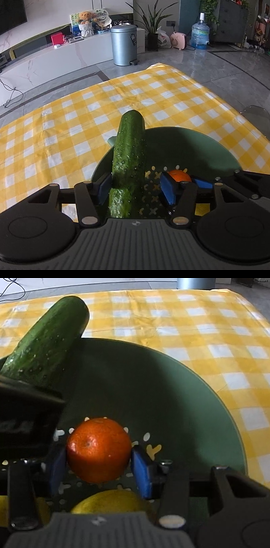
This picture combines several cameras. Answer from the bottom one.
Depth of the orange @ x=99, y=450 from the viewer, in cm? Approximately 12.9 cm.
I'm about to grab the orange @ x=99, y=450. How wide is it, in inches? Approximately 1.4 in.
